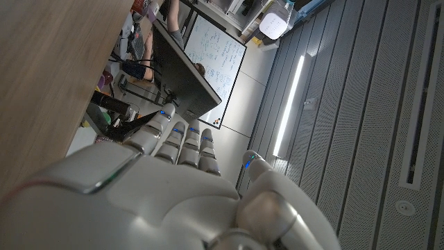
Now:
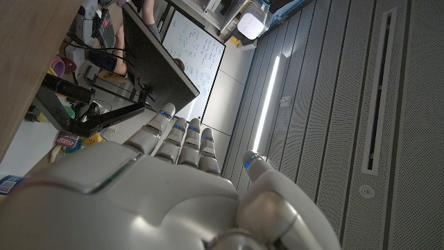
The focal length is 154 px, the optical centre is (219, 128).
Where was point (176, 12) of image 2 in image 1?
[198, 16]
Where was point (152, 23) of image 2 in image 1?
[177, 29]
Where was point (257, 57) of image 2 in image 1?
[280, 57]
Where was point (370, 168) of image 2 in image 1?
[410, 182]
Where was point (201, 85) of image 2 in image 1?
[221, 87]
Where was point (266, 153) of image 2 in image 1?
[287, 157]
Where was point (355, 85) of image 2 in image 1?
[393, 86]
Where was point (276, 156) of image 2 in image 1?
[298, 162]
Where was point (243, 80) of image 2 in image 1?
[264, 81]
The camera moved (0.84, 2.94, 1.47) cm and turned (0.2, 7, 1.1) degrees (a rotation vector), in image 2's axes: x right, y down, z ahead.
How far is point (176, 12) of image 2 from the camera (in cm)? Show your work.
Same point in image 1: (198, 16)
Lens distortion: small, but non-square pixels can throw off triangulation
Estimated depth ≈ 194.5 cm
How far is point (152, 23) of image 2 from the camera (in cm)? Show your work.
Same point in image 1: (177, 29)
Lens distortion: small, but non-square pixels can throw off triangulation
Estimated depth ≈ 146.2 cm
